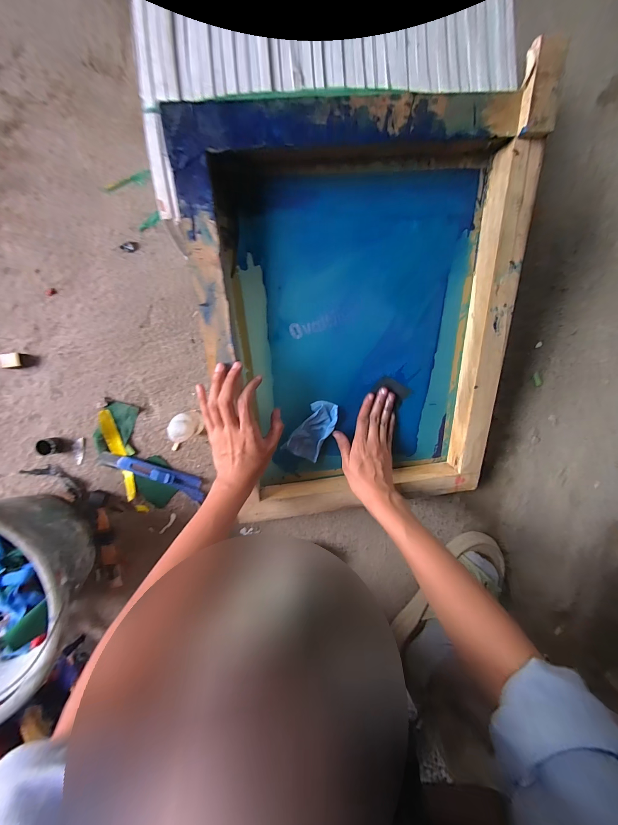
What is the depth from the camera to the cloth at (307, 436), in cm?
42.7
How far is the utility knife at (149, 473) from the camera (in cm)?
44.4
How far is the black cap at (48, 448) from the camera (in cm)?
41.9
